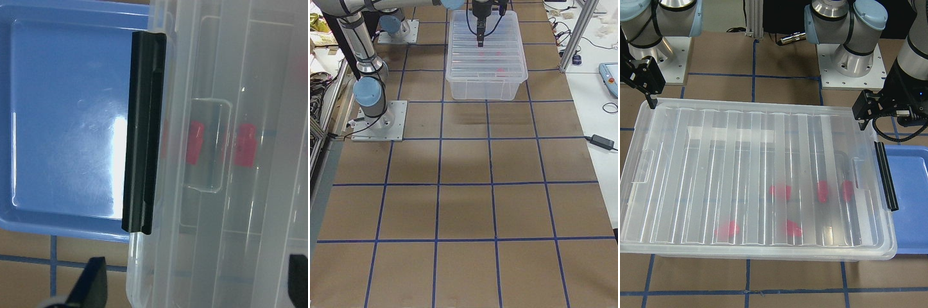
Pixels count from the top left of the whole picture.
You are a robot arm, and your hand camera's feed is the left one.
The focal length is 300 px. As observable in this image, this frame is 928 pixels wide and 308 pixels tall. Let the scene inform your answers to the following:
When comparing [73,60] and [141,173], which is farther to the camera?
[73,60]

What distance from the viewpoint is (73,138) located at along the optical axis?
1.470ft

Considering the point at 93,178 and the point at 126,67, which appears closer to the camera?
the point at 126,67

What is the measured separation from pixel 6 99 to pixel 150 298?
1.105ft

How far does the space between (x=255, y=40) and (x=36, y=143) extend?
34.6 centimetres

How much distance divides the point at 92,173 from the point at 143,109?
0.756 feet

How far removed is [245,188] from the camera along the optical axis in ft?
1.418

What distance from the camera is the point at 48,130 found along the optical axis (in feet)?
1.476

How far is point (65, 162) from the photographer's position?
1.495 ft

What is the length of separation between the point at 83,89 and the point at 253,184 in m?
0.282

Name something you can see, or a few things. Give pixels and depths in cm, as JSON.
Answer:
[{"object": "blue tray", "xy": [62, 128], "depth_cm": 44.7}]

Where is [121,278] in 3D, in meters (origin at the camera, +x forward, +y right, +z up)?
(0.481, -0.052, -0.200)

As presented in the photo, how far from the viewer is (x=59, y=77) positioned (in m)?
0.435

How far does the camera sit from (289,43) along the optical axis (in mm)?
392

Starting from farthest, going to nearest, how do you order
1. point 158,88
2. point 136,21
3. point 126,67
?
point 126,67 > point 136,21 > point 158,88

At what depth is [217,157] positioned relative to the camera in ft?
1.408

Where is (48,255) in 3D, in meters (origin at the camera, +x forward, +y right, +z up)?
(0.488, -0.168, -0.163)

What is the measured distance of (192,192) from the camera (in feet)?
1.446
